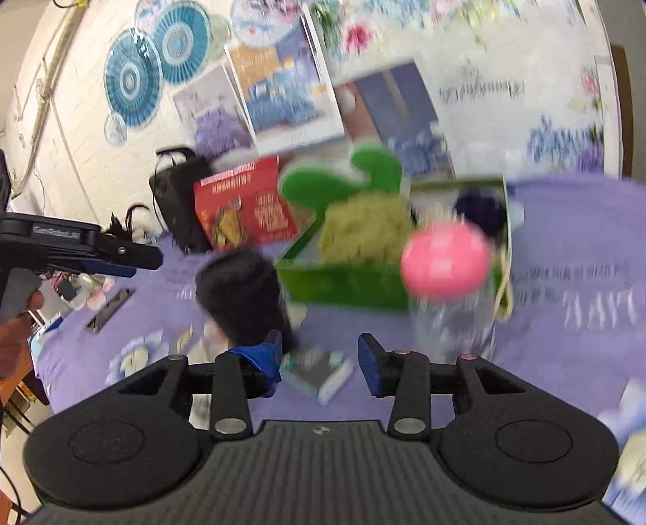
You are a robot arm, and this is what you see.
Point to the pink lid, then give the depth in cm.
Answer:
[447, 260], 18.6 centimeters
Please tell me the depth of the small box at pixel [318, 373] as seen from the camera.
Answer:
27.0 centimeters
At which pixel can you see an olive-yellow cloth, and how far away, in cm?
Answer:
[365, 229], 30.2 centimeters
